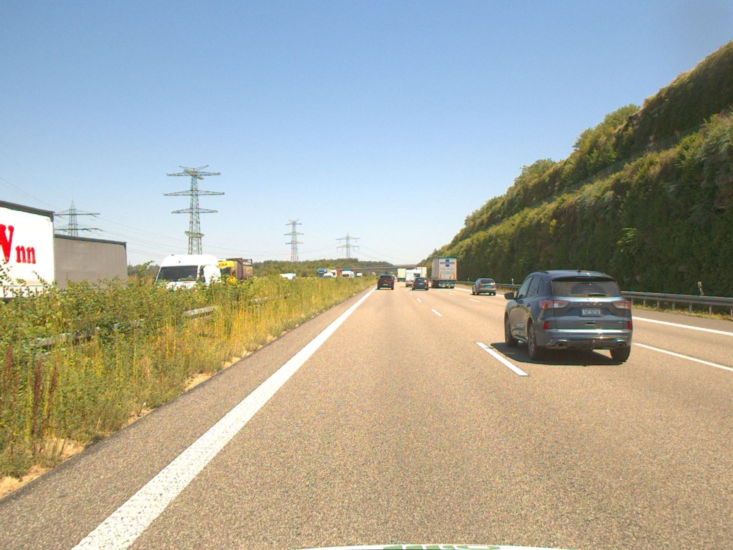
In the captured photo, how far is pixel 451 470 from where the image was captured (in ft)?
19.4

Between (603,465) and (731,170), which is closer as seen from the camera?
(603,465)

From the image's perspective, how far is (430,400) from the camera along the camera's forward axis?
9.14 m

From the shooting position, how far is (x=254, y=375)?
1141 cm

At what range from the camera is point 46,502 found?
5131 millimetres

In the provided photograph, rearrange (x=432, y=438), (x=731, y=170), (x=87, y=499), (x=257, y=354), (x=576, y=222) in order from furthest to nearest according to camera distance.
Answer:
(x=576, y=222), (x=731, y=170), (x=257, y=354), (x=432, y=438), (x=87, y=499)

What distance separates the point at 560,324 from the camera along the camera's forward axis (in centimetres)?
1204

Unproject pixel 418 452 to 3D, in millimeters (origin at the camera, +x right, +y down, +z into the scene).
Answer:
(457, 1488, 6502)

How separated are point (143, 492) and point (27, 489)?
32.9 inches

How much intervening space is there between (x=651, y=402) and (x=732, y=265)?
29.0 meters

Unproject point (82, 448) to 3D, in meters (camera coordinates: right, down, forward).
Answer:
(-2.49, 1.46, 6.65)

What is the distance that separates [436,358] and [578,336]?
10.0 ft

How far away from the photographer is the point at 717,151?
38215 mm

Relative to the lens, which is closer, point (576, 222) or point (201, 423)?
point (201, 423)

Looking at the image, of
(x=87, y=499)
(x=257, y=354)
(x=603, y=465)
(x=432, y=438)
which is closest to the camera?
(x=87, y=499)

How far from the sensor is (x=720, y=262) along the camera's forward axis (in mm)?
35499

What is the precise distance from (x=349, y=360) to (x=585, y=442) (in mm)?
7201

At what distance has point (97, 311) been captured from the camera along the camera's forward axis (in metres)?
10.8

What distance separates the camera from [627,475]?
18.6ft

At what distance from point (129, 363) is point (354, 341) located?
8.01m

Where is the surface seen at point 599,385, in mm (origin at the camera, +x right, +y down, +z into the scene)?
(3357, 1523, 10525)

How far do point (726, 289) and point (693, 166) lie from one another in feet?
30.0

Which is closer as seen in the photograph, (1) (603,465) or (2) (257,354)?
(1) (603,465)
